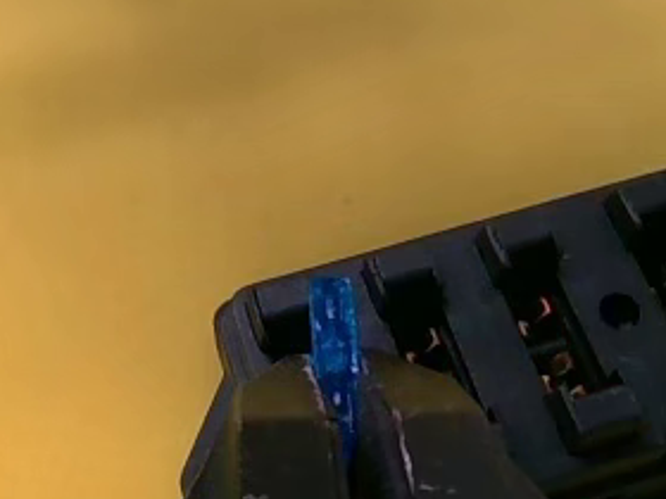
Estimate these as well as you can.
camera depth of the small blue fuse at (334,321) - 100 mm
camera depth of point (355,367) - 94 mm
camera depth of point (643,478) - 111 mm
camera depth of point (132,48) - 165 mm
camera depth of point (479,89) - 162 mm
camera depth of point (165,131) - 156 mm
